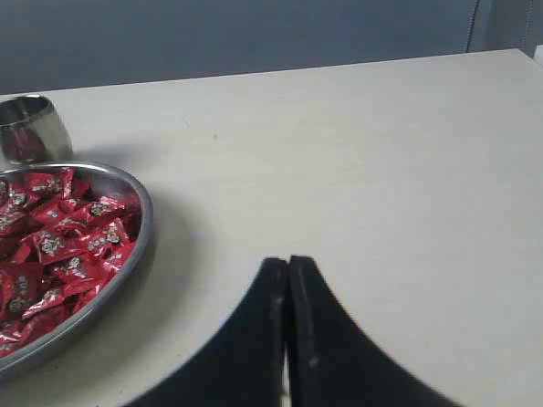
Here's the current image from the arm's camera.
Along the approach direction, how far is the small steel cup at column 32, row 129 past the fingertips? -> 31.9 cm
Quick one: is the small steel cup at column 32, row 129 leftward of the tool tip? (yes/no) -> yes
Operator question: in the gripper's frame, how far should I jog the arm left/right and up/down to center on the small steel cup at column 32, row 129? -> left 24.1 cm / down 4.3 cm
